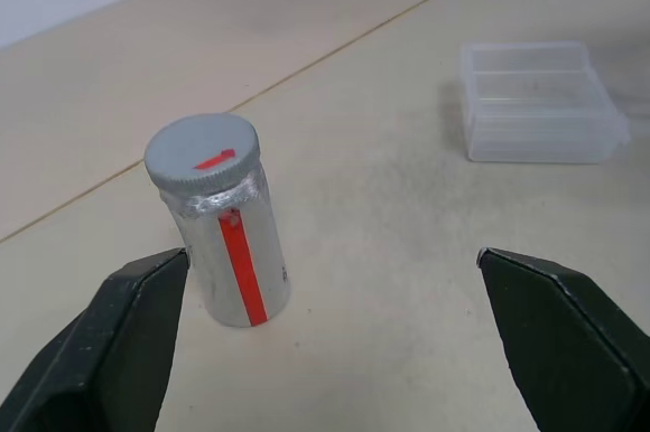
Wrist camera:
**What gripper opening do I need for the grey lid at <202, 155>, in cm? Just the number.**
4.8

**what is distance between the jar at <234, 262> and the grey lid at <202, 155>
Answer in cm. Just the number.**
5.4

